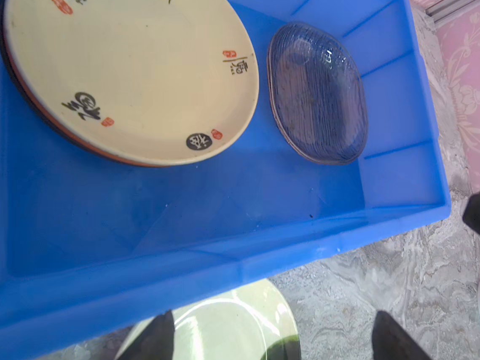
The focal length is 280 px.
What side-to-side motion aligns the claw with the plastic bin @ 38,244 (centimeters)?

Just about 13.4 cm left.

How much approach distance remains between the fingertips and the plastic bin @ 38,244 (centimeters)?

Looks like 6.8 cm.

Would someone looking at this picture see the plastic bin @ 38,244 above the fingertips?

Yes.

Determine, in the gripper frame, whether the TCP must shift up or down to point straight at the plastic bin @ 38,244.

You'd move down.

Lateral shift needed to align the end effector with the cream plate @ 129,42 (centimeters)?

Maybe 9.6 cm left.

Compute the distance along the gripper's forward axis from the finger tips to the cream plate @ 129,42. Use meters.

Approximately 0.148 m.

